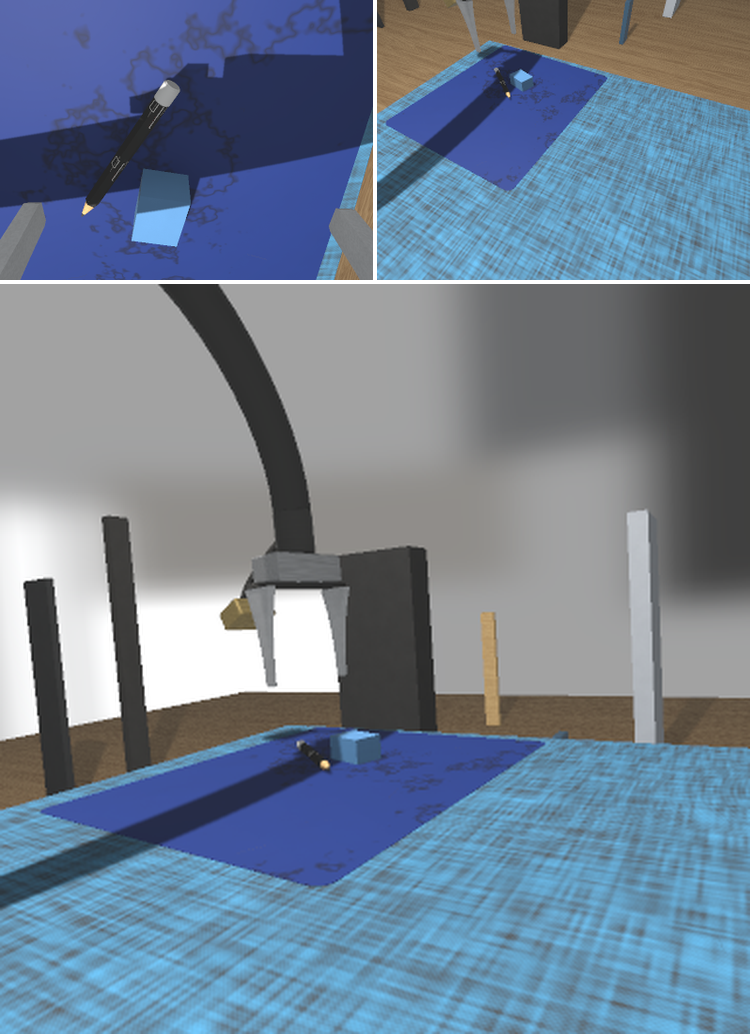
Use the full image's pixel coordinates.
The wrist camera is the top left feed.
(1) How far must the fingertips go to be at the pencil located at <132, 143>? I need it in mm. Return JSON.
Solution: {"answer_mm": 80}
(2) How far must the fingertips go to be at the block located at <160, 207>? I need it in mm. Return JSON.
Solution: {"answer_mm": 83}
